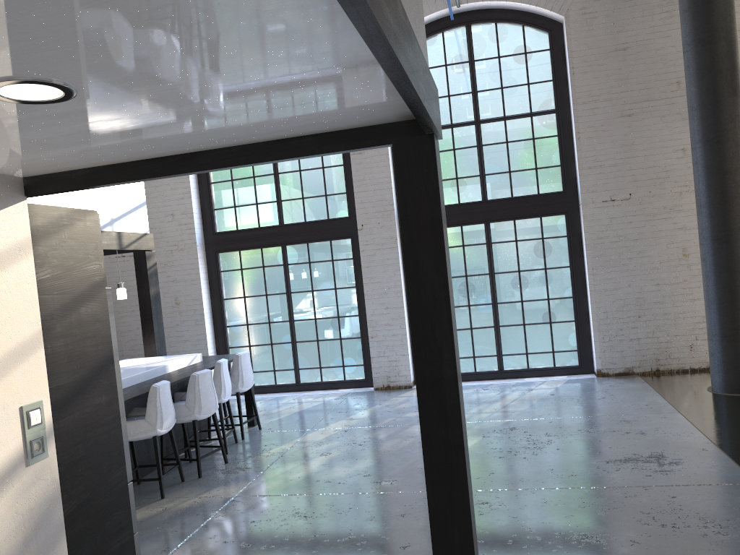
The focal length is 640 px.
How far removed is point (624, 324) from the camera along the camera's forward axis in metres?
8.36

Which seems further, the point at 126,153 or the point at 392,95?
the point at 126,153

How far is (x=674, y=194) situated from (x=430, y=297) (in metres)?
6.95

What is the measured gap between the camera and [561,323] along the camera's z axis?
8.84 m

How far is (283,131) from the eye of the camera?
2.46 m

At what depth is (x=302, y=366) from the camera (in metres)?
9.65

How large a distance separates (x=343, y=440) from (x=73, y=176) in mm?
4422

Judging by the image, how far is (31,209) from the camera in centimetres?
299

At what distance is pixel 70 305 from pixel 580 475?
3775mm

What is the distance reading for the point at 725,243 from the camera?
6.77 meters

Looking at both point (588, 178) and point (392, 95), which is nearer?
point (392, 95)

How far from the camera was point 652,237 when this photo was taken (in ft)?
27.0

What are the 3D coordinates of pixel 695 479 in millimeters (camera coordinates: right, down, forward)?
(2320, 1369, 4566)

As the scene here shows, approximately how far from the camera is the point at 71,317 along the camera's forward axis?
3.20 metres

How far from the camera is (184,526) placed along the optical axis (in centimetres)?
465

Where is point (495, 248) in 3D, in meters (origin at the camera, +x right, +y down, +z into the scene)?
(1.76, -0.55, 8.97)

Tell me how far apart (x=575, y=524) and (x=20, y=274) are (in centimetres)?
344

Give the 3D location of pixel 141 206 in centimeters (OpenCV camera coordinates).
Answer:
(-265, -94, 742)

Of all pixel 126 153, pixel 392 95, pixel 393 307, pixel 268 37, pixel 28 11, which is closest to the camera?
pixel 28 11

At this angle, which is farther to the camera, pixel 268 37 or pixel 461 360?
pixel 461 360

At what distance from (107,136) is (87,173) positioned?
59cm

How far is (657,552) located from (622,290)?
528 centimetres

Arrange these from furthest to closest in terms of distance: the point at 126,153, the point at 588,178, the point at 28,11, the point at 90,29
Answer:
1. the point at 588,178
2. the point at 126,153
3. the point at 90,29
4. the point at 28,11
